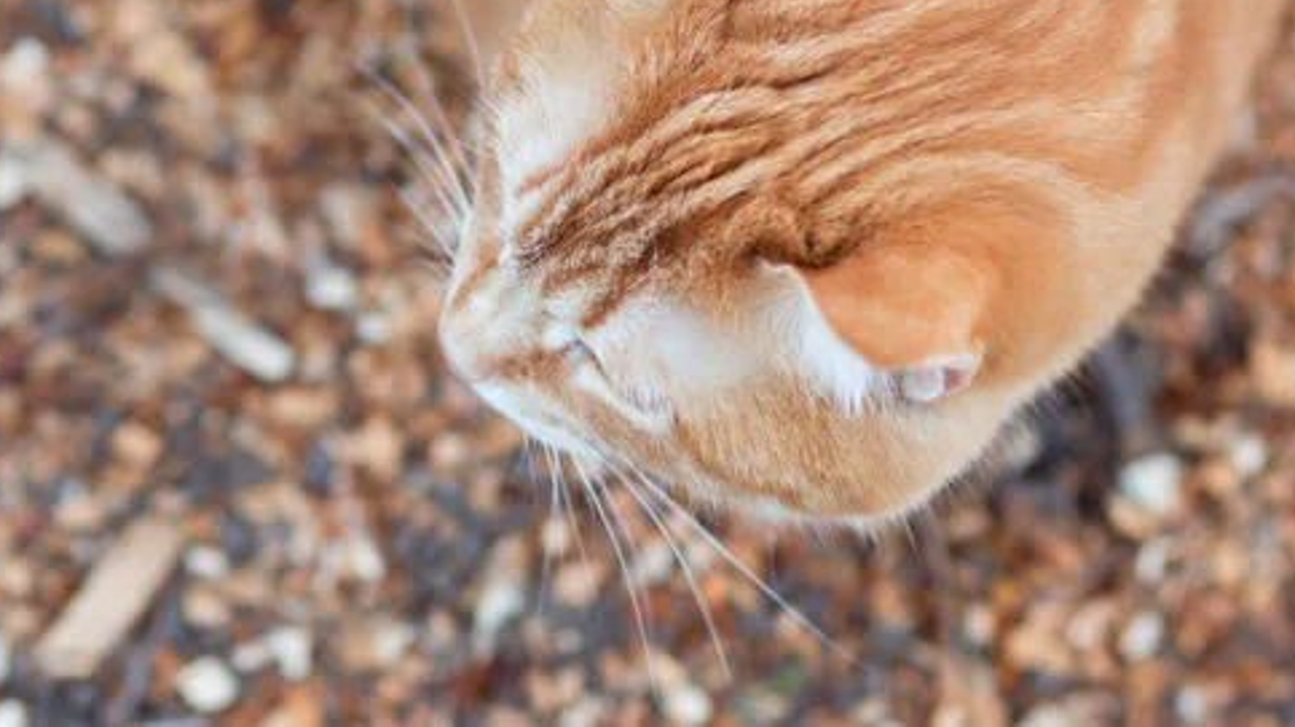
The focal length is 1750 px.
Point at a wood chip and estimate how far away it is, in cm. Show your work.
Location: (111, 602)
Endpoints: (49, 674), (170, 527)
Apparent size = √((170 - 49)² + (674 - 527)²) = 190 px
Physical size ≈ 4.0 cm
Distance from the camera = focal length · physical size / apparent size = 1750 · 4.0 / 190 = 36.8 cm
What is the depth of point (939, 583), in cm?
38.0
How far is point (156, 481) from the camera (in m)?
0.38
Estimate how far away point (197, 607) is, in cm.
36.9
